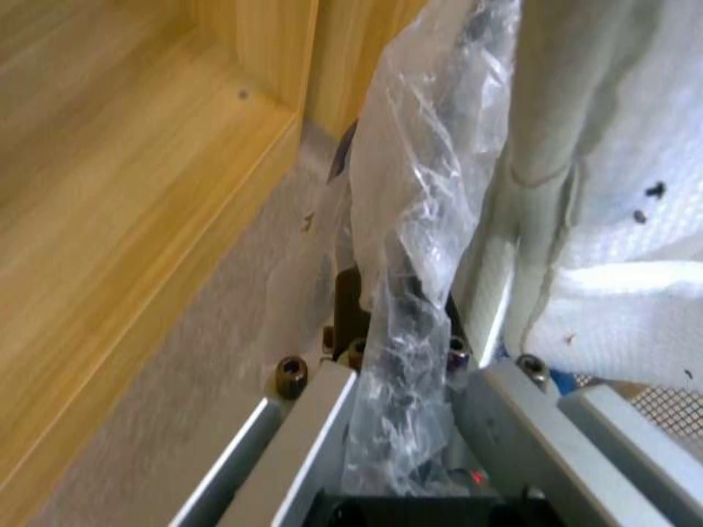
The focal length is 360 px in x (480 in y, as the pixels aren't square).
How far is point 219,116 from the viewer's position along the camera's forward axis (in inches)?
18.90

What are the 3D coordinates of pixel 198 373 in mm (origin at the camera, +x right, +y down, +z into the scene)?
(-193, 103, 456)

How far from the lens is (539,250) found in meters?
0.109

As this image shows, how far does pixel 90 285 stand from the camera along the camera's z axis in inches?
14.70

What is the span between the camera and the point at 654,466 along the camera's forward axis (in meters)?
0.065

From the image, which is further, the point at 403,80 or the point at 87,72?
the point at 87,72

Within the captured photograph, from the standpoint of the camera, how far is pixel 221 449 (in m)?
0.071

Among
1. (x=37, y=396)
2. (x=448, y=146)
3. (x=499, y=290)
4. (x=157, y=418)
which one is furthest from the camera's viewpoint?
(x=157, y=418)

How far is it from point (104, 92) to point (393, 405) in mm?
520

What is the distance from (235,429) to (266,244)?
472 mm

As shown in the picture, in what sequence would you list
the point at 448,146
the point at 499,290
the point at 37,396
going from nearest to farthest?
1. the point at 448,146
2. the point at 499,290
3. the point at 37,396

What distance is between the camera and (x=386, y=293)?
0.321 feet

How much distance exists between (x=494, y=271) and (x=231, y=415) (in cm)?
8.6

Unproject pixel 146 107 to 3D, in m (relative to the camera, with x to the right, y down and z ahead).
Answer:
(-0.263, -0.155, 0.459)

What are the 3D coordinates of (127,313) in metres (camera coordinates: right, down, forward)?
(-0.234, 0.037, 0.374)

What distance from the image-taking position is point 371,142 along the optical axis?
0.370 feet

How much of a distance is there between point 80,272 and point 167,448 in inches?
7.01

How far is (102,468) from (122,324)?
137 mm

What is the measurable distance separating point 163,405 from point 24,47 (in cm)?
38.5

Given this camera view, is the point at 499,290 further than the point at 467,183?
Yes

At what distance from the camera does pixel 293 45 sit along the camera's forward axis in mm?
462

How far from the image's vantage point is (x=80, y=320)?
361 millimetres

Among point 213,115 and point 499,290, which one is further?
point 213,115
